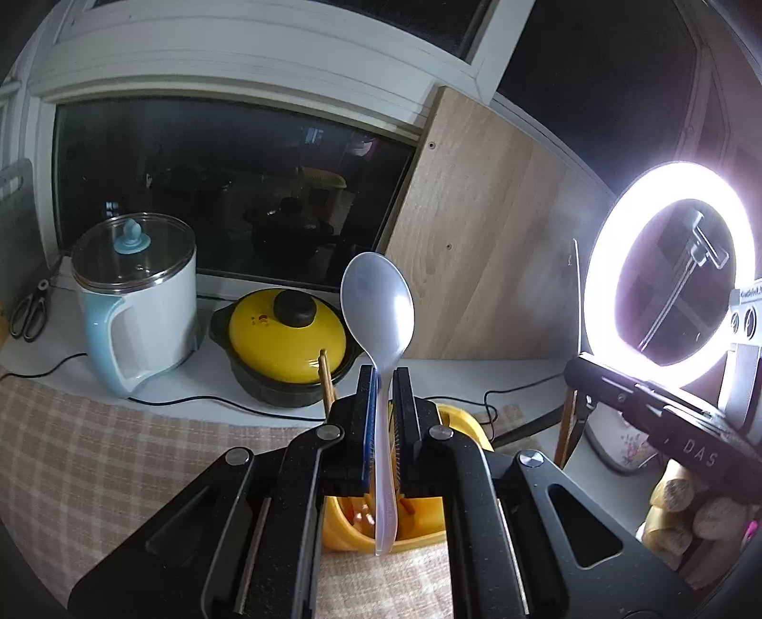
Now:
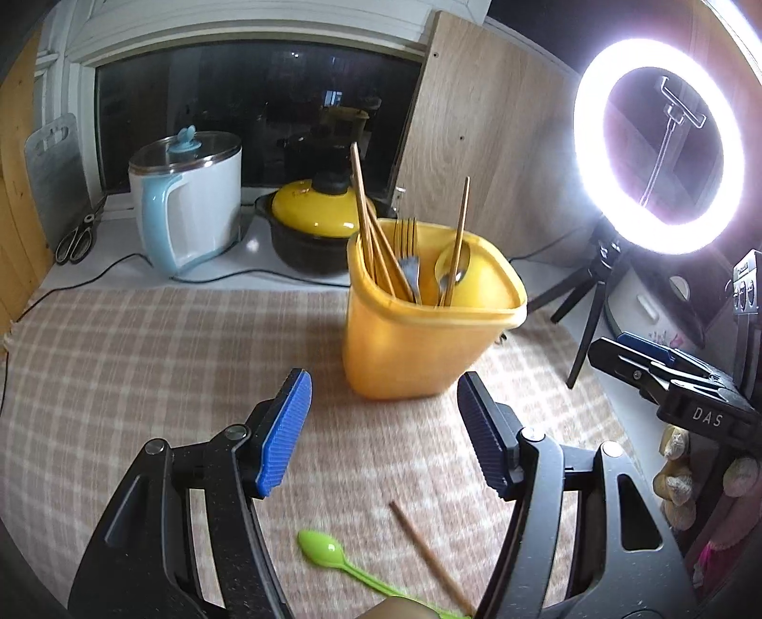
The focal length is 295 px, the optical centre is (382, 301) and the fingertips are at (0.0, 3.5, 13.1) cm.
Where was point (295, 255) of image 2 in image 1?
[255, 389]
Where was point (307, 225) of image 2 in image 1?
[266, 364]
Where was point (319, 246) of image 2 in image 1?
[278, 390]
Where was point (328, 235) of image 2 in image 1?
[288, 380]
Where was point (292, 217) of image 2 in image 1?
[249, 352]
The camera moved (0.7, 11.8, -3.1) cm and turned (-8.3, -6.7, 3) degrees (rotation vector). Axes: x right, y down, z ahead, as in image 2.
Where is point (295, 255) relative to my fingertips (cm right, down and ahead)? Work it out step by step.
In image 1: (255, 389)
Lens distortion: too large to triangulate
Estimated depth ≈ 35.8 cm
Right of the camera ≈ -11.0 cm
Down from the camera ≈ -5.7 cm
Offset = (right, down, depth) - fingertips = (-11.0, -5.7, 35.8) - (0.0, 3.5, 13.1) = (-11.0, -9.2, 22.7) cm
Is that point where the fingertips would close? no
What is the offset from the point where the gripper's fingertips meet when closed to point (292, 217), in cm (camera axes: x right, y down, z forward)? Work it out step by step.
In image 1: (249, 352)
Lens distortion: too large to triangulate
Estimated depth ≈ 33.1 cm
Right of the camera ≈ -10.8 cm
Down from the camera ≈ -10.0 cm
Offset = (right, down, depth) - fingertips = (-10.8, -10.0, 33.1) - (0.0, 3.5, 13.1) = (-10.8, -13.5, 20.0) cm
Is that point where the fingertips would close? no
